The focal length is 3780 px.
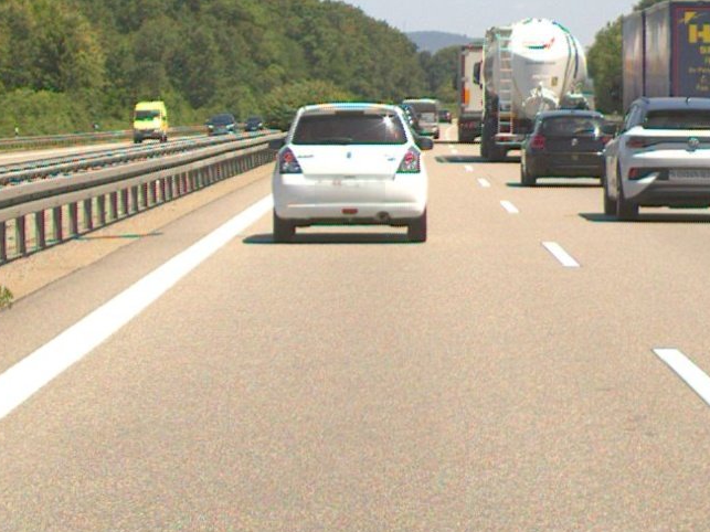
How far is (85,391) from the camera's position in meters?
20.1

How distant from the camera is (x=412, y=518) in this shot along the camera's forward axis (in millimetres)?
14066

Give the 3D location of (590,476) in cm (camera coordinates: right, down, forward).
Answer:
(96, 86, 1554)

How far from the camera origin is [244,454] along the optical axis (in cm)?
1640

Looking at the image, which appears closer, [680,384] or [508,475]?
[508,475]

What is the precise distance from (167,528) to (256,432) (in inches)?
155

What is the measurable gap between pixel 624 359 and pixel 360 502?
7.98 m

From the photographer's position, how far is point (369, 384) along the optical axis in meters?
20.3

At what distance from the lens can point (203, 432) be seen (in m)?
17.5

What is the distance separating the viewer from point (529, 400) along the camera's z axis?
63.7ft

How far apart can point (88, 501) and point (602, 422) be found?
4213 millimetres

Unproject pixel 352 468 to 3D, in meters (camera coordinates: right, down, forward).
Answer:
(-0.01, 0.84, 15.76)

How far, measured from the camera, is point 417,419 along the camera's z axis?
18.3 m

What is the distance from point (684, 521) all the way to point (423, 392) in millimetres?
6091

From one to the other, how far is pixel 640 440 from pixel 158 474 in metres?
2.63

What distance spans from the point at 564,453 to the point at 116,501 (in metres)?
2.63

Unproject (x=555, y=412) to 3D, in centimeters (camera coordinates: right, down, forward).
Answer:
(99, 71, 1862)

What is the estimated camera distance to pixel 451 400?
764 inches

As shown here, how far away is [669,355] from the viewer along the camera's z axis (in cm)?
2280
